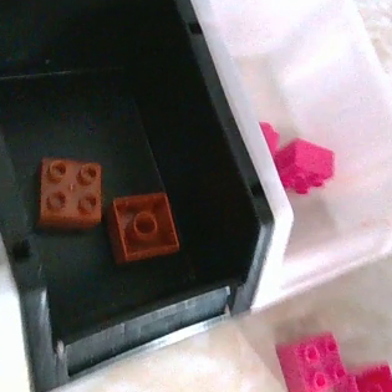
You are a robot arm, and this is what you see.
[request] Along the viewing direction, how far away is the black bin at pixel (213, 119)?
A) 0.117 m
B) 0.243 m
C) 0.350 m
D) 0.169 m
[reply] B
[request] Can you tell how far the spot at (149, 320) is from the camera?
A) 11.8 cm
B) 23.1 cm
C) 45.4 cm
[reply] B
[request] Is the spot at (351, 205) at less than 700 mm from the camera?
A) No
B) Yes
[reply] B
